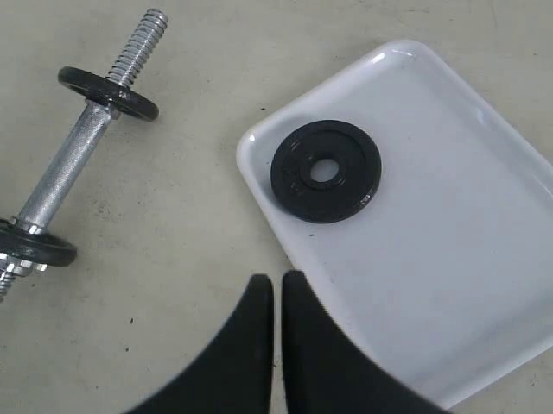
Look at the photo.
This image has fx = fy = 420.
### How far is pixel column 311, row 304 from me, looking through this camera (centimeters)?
9.8 cm.

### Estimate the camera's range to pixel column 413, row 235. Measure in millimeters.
323 mm.

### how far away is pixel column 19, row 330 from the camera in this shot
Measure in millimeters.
385 mm.

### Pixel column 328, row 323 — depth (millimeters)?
87 mm.

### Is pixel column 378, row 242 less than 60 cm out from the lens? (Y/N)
Y.

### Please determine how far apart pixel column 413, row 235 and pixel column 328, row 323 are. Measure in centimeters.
25.4 cm.

